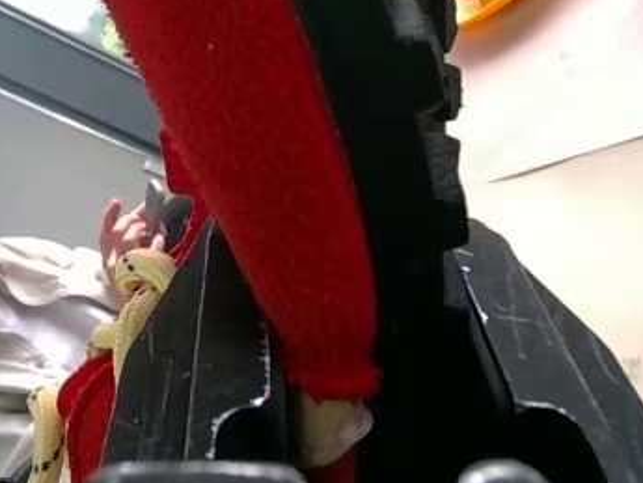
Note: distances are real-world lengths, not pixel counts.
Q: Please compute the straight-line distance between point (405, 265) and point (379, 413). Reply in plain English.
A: Around 1.4cm, point to point.
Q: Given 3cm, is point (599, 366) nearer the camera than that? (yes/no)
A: No.
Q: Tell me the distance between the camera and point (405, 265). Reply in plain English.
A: I'd estimate 6.3cm.
